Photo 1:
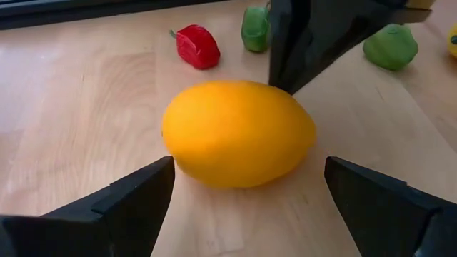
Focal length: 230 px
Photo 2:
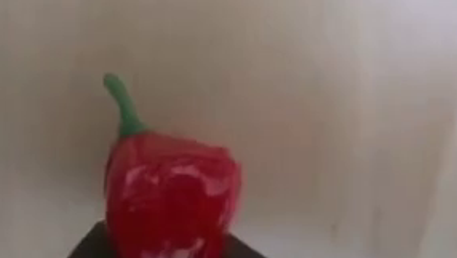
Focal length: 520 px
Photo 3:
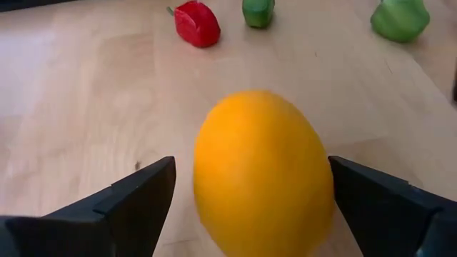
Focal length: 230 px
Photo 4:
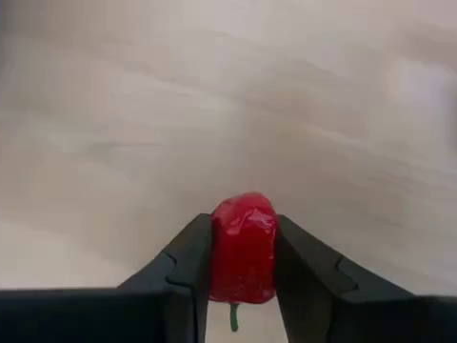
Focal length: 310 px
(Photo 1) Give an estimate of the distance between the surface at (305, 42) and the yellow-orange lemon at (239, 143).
Just about 5.6 cm.
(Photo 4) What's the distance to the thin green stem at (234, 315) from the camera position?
14.8 cm.
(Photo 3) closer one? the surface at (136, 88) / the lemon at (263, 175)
That would be the lemon at (263, 175).
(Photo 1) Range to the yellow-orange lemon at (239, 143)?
The camera is 9.1 cm from the yellow-orange lemon at (239, 143).
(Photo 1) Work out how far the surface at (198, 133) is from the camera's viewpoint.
Looks like 9.3 cm.
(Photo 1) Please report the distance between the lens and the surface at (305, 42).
It's about 10.5 cm away.
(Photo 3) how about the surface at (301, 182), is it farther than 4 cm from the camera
yep
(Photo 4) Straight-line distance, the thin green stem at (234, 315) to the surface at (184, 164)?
Straight line: 7.7 cm.
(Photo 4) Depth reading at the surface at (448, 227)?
I'd estimate 12.6 cm.
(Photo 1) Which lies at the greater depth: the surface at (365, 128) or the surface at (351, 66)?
My answer is the surface at (351, 66).
